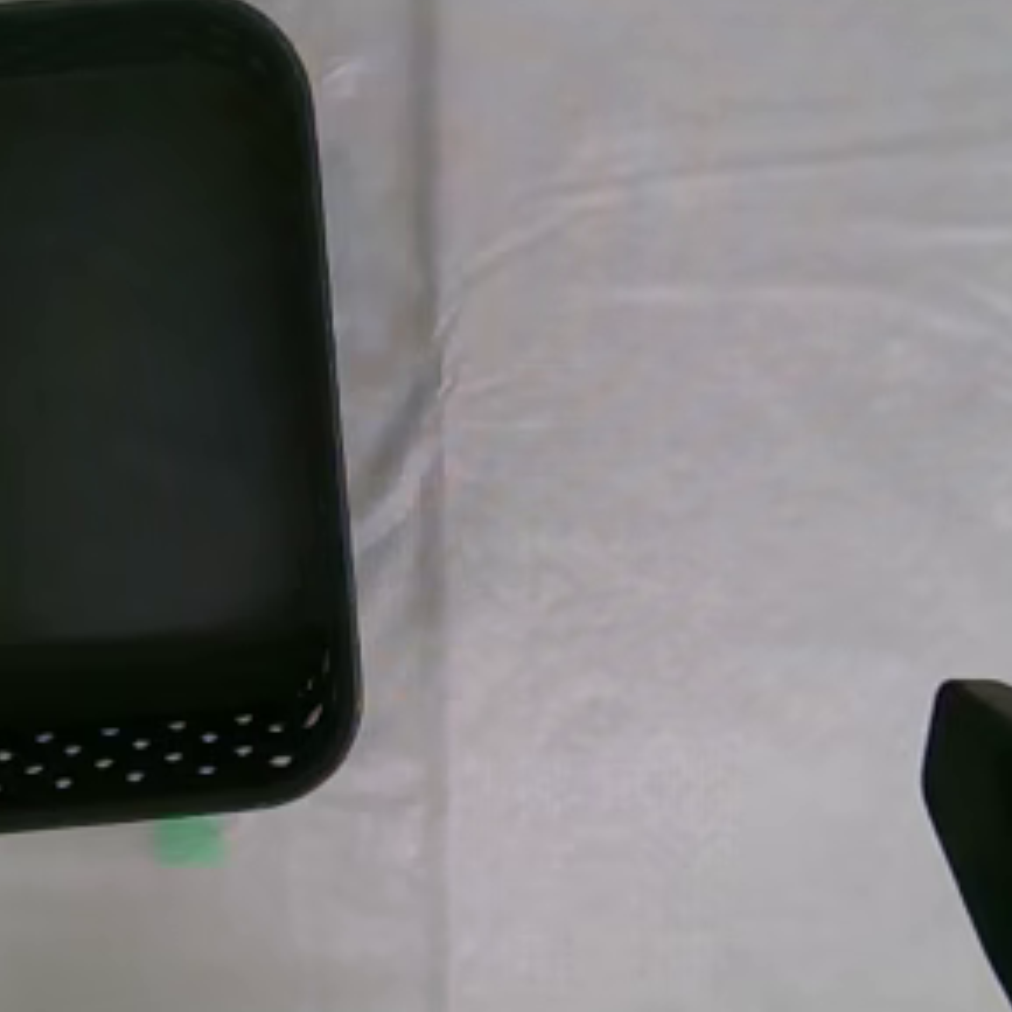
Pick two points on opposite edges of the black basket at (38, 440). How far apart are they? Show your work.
Actual size ≈ 19.6 cm
Endpoints: (0, 9), (73, 825)
Size in the image = √((73 − 0)² + (825 − 9)²) = 819 px
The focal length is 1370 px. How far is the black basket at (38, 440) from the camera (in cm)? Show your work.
Depth = focal length × actual size ÷ size in the image = 1370 × 19.6 ÷ 819 = 32.8 cm
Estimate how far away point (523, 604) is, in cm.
38.9
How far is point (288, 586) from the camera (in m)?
0.384
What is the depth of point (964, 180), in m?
0.373
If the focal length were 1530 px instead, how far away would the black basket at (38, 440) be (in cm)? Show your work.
Depth = focal length × actual size ÷ size in the image = 1530 × 19.6 ÷ 819 = 36.6 cm
